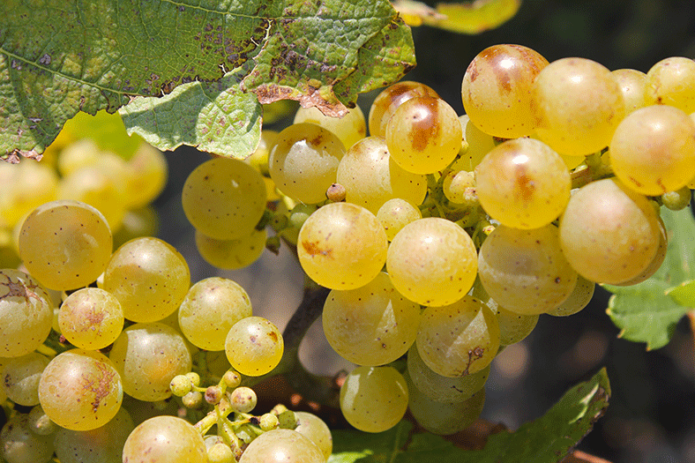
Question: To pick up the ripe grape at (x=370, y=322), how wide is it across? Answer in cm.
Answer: 1.5

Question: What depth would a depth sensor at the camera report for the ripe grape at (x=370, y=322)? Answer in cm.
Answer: 12.2

